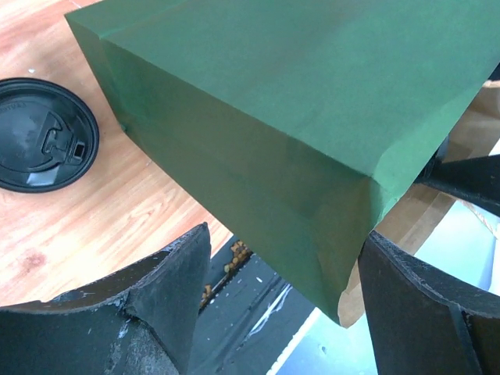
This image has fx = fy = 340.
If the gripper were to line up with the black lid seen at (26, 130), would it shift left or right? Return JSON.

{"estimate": "left"}

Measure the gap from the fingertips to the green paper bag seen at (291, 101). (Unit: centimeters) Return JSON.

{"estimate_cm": 5.5}

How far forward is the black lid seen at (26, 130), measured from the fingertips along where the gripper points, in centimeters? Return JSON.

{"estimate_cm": 12.6}

